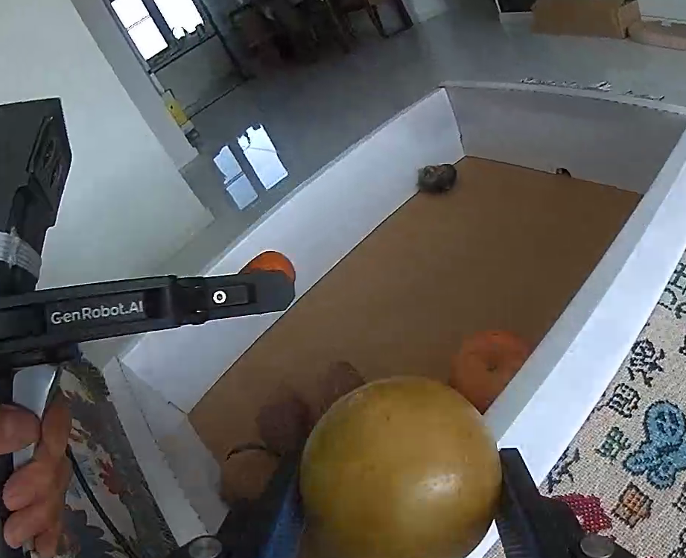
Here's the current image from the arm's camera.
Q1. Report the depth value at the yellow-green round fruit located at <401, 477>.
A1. 0.09m

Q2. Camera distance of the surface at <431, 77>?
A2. 2.53m

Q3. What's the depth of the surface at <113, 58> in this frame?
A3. 2.62m

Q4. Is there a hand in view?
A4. Yes, at the left edge

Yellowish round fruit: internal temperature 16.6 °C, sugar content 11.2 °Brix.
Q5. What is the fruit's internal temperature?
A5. 16.6 °C

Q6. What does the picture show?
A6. A gripper holds a round yellowish fruit above a white-walled box with a brown base containing other round items, while a hand and a black device are visible at the left.

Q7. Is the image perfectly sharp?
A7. No, it's somewhat soft and blurry

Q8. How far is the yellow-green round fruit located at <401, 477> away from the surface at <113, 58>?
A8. 3.39m

